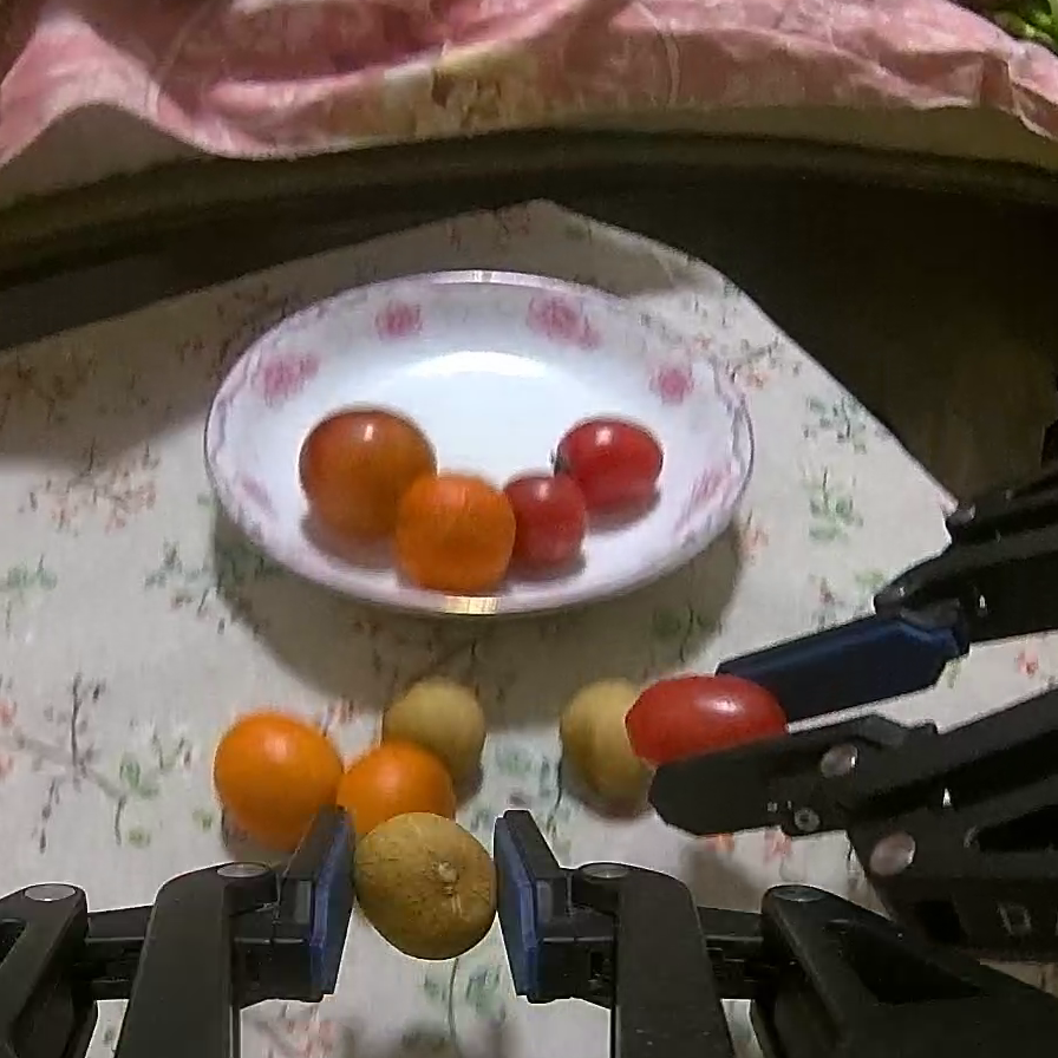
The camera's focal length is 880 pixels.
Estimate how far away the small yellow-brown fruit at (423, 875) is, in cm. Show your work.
Real size ≈ 2.4 cm
Edge pixels: (423, 812), (423, 959)
Size in pixels = 959 − 812 = 147 px
Depth = focal length × real size / size in pixels = 880 × 2.4 / 147 = 14.4 cm
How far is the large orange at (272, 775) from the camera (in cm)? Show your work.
Real size ≈ 3.0 cm
Edge pixels: (232, 820), (315, 729)
Size in pixels = √((315 − 232)² + (820 − 729)²) = 123 px
Depth = focal length × real size / size in pixels = 880 × 3.0 / 123 = 21.5 cm
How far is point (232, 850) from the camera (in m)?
0.22
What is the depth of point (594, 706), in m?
0.22
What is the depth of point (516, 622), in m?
0.26
